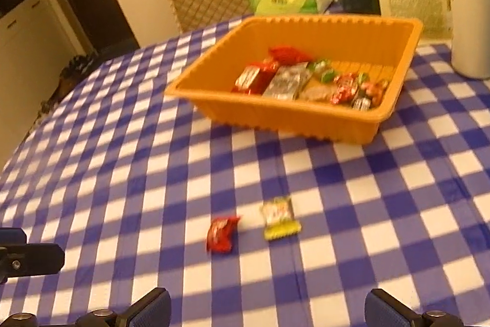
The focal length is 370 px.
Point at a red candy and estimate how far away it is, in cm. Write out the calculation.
Pixel: (218, 237)
Opposite edges: (216, 252), (225, 217)
Apparent span = √((225 − 216)² + (252 − 217)²) = 36 px
Actual span ≈ 3.3 cm
Distance from the camera = focal length × actual span ÷ apparent span = 370 × 3.3 ÷ 36 = 33.9 cm
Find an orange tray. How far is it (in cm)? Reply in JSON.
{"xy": [377, 46], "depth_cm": 43.7}
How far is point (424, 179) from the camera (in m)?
0.33
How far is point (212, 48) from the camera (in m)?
0.47
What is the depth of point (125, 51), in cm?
278.8
